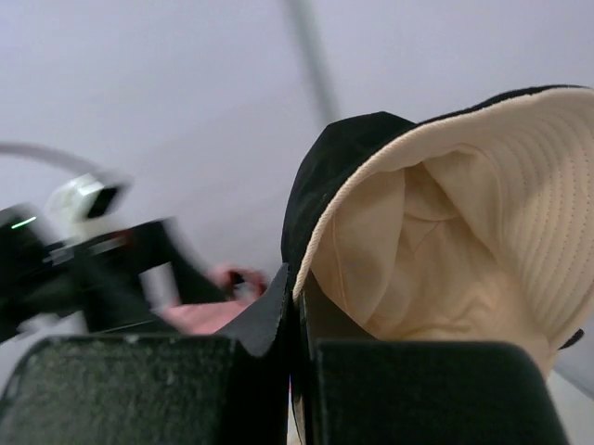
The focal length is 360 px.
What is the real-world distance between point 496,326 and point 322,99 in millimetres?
730

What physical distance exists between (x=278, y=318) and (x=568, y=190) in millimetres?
141

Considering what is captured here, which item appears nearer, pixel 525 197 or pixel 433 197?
pixel 525 197

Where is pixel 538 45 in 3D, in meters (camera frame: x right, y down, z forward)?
(0.259, -0.187, 0.389)

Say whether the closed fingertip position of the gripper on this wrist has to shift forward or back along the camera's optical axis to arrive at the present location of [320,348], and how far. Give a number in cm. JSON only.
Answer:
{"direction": "back", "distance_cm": 11.0}

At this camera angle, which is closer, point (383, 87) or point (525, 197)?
point (525, 197)

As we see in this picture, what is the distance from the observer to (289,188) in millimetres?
903

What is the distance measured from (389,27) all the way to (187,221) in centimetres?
56.0

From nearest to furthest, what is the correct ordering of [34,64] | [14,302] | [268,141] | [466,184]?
1. [466,184]
2. [14,302]
3. [34,64]
4. [268,141]

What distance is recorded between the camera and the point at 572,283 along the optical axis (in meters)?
0.161

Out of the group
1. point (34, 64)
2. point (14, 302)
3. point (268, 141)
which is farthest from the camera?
point (268, 141)

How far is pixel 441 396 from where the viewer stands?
0.032 metres

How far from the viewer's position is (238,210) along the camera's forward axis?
872 mm

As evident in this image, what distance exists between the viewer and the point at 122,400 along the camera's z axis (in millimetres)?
32

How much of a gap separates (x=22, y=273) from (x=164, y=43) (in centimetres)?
48.9

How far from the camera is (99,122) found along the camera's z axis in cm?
67.0

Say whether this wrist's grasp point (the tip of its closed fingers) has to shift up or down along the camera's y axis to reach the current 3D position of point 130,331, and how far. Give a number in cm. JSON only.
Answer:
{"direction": "down", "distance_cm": 7.5}

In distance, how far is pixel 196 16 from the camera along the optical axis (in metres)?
0.657

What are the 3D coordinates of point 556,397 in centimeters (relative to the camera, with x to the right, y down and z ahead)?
(40.8, 28.1, 56.7)

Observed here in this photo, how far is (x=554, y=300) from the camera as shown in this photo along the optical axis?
16.7 cm

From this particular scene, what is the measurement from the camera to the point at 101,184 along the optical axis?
0.325 metres

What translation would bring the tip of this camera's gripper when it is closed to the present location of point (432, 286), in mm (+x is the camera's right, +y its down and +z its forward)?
(75, 20, 51)

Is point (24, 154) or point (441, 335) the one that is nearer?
point (441, 335)

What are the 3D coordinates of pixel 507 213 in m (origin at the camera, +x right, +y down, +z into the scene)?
(0.100, -0.003, 0.174)

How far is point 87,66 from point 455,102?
1.979 feet

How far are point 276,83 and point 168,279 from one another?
1.714 feet

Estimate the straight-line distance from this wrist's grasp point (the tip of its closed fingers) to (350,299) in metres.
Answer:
0.059
